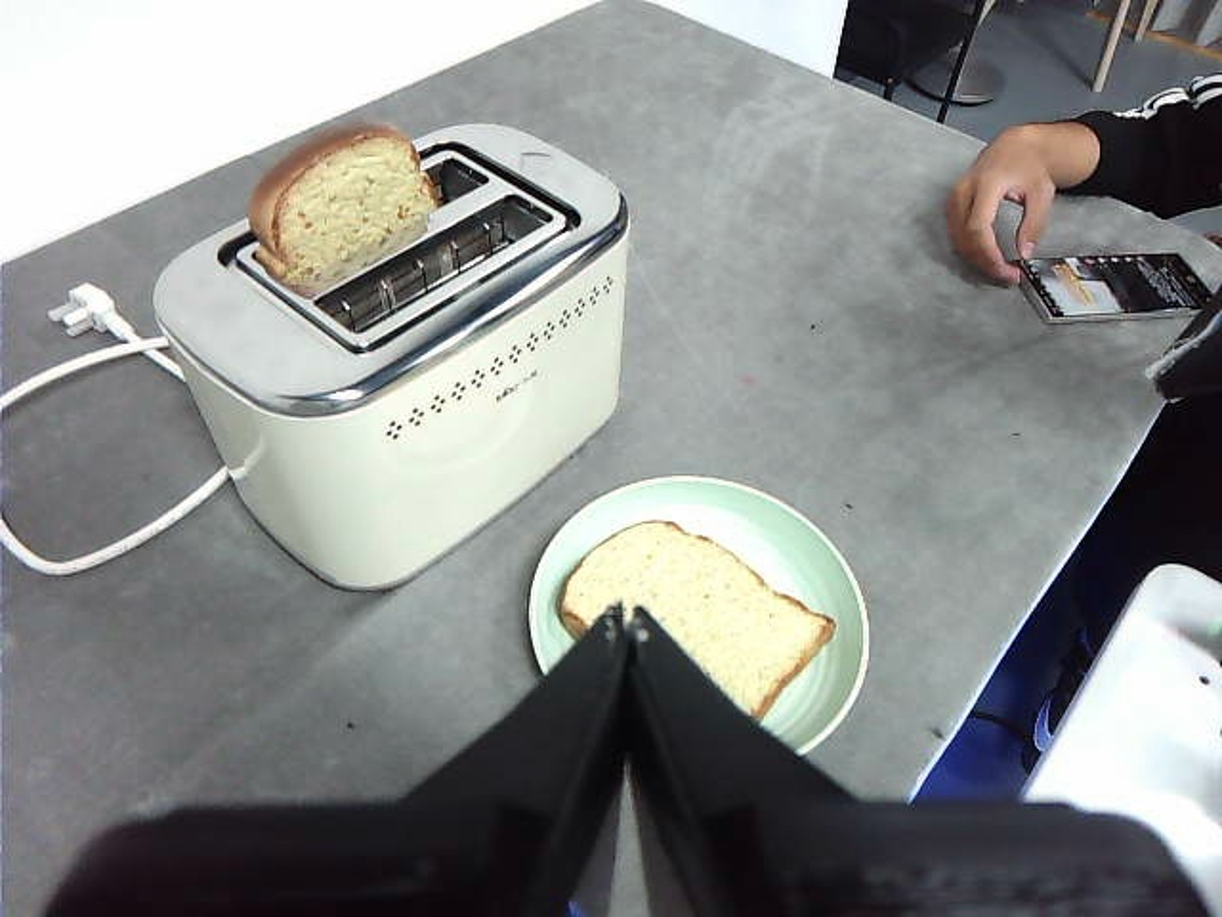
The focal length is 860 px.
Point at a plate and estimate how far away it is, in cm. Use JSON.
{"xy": [778, 543], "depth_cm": 56.4}
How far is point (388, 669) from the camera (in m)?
0.505
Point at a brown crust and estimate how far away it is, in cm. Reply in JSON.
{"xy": [766, 705], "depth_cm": 49.1}
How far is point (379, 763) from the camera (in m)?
0.470
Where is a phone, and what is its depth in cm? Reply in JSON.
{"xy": [1089, 287], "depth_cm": 76.5}
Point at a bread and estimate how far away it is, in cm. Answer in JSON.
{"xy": [749, 635], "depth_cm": 52.0}
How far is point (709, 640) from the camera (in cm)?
51.7
